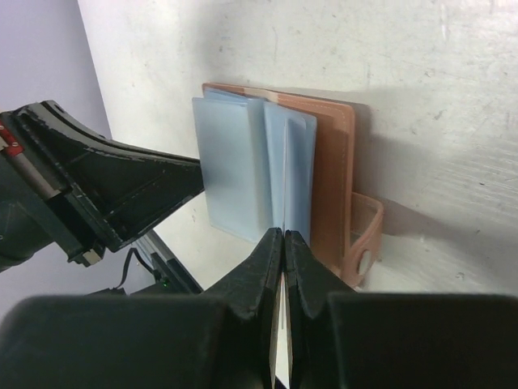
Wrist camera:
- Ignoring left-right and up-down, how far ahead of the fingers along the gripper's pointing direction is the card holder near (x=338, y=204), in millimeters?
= 27
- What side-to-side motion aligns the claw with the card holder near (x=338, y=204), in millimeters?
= 28 right
